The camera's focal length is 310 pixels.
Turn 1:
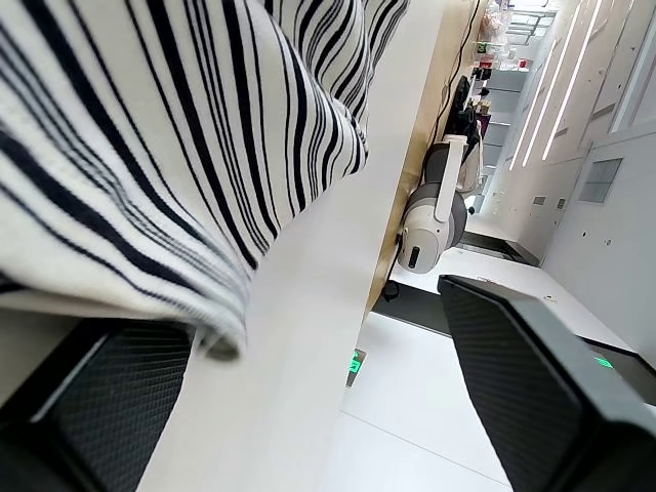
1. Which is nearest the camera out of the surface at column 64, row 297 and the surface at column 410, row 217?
surface at column 64, row 297
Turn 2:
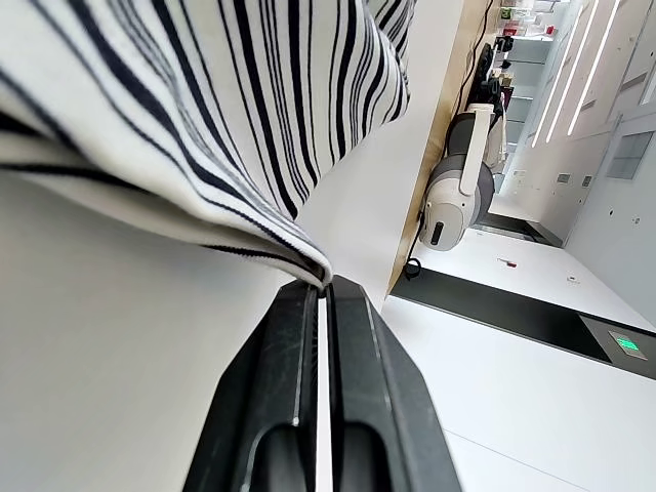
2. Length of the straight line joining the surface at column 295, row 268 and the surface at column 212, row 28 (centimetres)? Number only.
6.6
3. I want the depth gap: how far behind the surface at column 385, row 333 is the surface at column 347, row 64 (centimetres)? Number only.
6.0
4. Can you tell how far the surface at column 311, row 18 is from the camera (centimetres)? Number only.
10.7
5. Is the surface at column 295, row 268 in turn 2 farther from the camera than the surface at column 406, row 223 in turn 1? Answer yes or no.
no
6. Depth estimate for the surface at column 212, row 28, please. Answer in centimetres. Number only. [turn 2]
8.1
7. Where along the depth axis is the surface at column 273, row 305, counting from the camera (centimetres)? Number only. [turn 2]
7.9
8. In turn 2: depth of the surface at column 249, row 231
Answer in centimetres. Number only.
7.3
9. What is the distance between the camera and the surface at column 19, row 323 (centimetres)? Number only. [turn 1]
7.0
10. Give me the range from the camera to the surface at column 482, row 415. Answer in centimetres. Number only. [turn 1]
7.8
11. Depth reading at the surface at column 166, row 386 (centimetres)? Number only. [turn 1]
7.7
